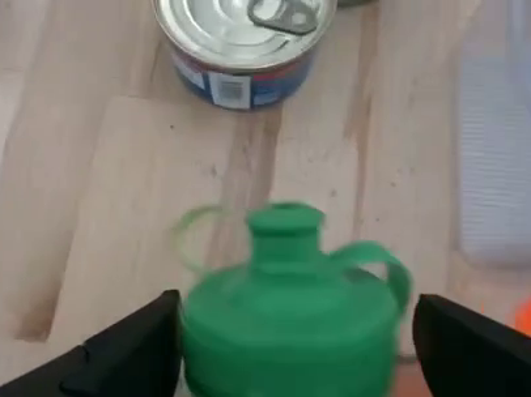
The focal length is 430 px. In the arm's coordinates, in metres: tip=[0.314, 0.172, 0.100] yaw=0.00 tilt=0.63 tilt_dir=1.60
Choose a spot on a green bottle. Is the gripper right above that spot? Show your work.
Green bottle: pixel (287, 325)
Going straight down, the gripper lands at: (296, 310)
Gap right in the picture ≈ -0.003 m
Gap up in the picture ≈ -0.005 m
Picture right, in the arm's axes = (cos(yaw), sin(yaw)) = (cos(0.00), sin(0.00)) = (1.000, 0.000)
Picture up, in the arm's axes = (-sin(yaw), cos(yaw)) = (0.000, 1.000)
Move = gap right × picture right + gap up × picture up = -0.003 × (1.000, 0.000) + (-0.005) × (0.000, 1.000) = (-0.003, -0.005) m
New position = tip + move = (0.314, 0.172) + (-0.003, -0.005) = (0.311, 0.167) m
Distance to move = √((-0.003)² + (-0.005)²) = 0.006 m
Lined up (within 0.02 m)? 0.006 < 0.02, so yes
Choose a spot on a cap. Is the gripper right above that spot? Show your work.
Cap: pixel (287, 225)
Going straight down, the gripper lands at: (296, 310)
Gap right in the picture ≈ -0.003 m
Gap up in the picture ≈ 0.016 m
Picture right, in the arm's axes = (cos(yaw), sin(yaw)) = (cos(0.00), sin(0.00)) = (1.000, 0.000)
Picture up, in the arm's axes = (-sin(yaw), cos(yaw)) = (0.000, 1.000)
Move = gap right × picture right + gap up × picture up = -0.003 × (1.000, 0.000) + 0.016 × (0.000, 1.000) = (-0.003, 0.016) m
New position = tip + move = (0.314, 0.172) + (-0.003, 0.016) = (0.311, 0.188) m
Distance to move = √((-0.003)² + 0.016²) = 0.016 m
Lined up (within 0.02 m)? 0.016 < 0.02, so yes
